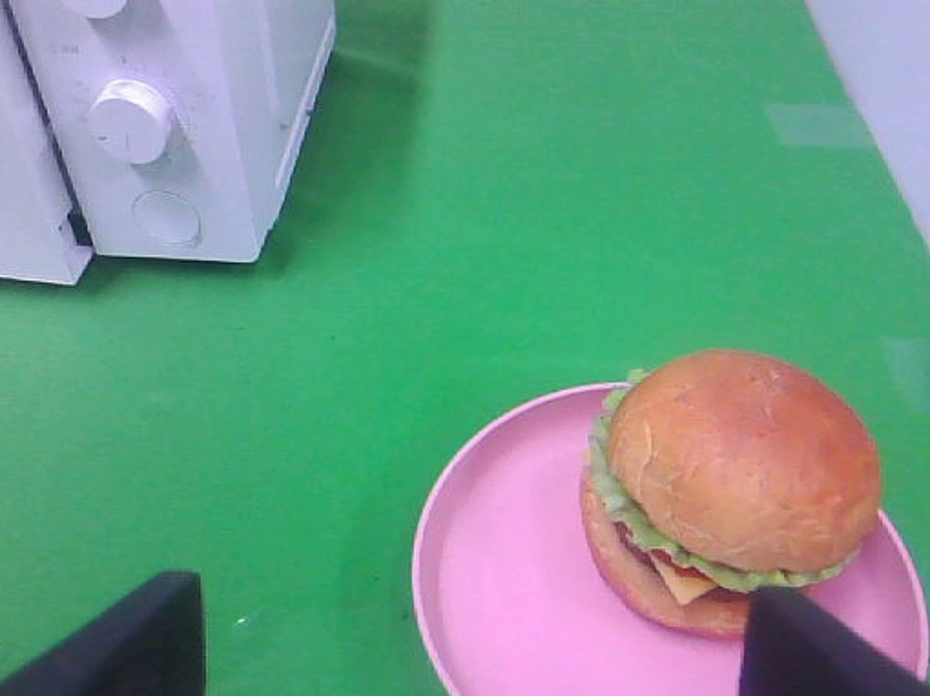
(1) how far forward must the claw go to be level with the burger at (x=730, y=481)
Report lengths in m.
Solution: Something like 0.193 metres.
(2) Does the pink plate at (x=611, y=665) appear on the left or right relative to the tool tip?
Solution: right
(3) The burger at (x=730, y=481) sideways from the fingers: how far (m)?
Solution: I'd say 0.092 metres right.
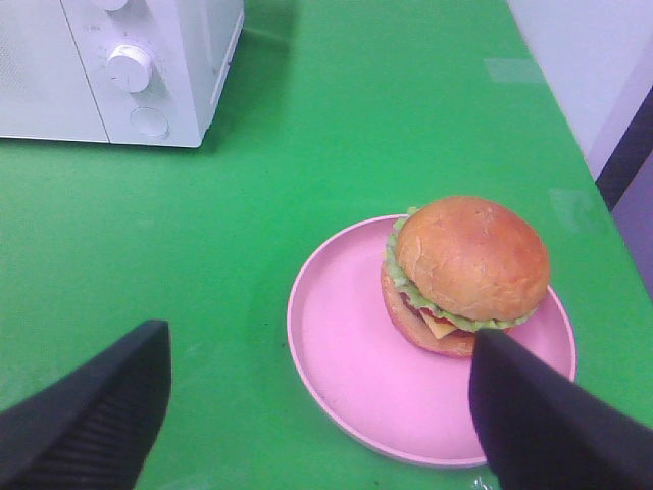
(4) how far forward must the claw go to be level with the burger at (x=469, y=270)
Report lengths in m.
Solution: Something like 0.193 metres.
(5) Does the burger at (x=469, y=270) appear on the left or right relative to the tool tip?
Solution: right
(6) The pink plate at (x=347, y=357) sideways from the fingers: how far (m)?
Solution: I'd say 0.019 metres right.
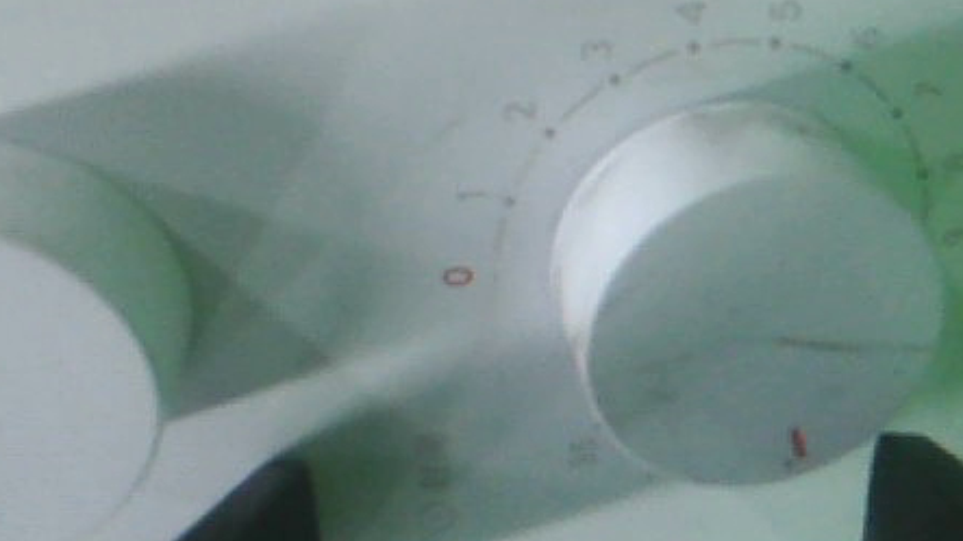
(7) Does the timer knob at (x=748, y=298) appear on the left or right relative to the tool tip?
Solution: right
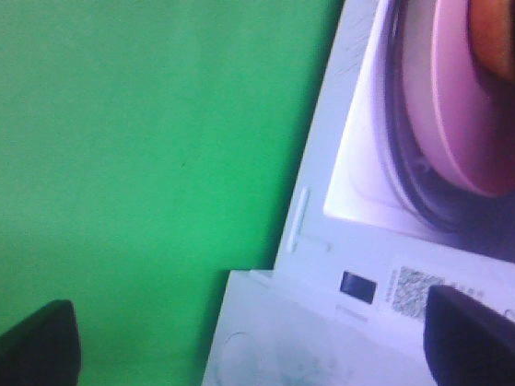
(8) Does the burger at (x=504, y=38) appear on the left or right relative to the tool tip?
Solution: right
